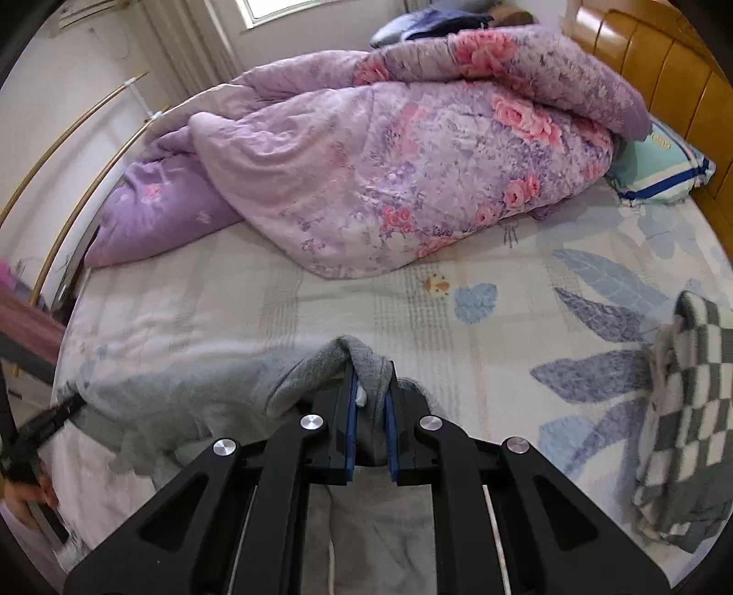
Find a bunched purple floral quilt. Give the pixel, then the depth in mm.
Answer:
[412, 151], 383 mm

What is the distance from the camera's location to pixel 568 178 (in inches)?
13.09

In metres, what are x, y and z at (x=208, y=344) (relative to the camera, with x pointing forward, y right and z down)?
(0.428, -0.269, 0.079)

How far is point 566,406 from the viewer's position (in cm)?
27.3

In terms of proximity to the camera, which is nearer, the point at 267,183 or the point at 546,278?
the point at 546,278

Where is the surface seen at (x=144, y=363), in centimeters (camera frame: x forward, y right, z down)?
(44.0, -45.7, 13.3)

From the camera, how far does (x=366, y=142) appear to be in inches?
16.55

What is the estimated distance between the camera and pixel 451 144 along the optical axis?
1.172 feet

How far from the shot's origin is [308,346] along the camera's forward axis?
393 mm

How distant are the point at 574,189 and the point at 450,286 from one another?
28.2 centimetres

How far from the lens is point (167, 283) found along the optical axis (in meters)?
0.537

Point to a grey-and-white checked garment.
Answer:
[687, 412]

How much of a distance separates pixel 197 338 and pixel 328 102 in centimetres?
51.8

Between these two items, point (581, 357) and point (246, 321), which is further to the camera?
point (246, 321)

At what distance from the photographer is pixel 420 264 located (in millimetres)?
423

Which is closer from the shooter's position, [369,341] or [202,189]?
[369,341]

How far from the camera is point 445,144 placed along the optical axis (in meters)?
0.362

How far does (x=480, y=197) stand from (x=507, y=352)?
0.215 m

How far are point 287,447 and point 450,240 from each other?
15.07 inches
